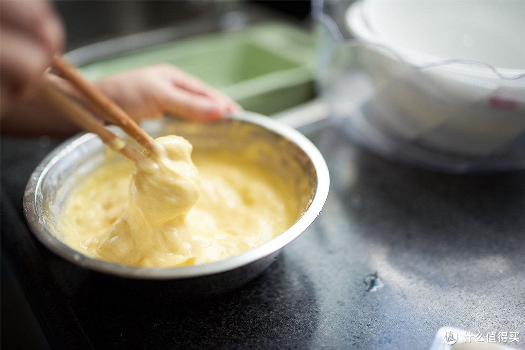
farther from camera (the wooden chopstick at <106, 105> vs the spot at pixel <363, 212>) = The spot at pixel <363, 212>
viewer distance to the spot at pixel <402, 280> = 0.347 meters
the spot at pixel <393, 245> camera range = 0.375 meters
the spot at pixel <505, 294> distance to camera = 0.338 meters
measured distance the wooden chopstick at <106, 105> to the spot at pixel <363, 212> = 0.218 meters
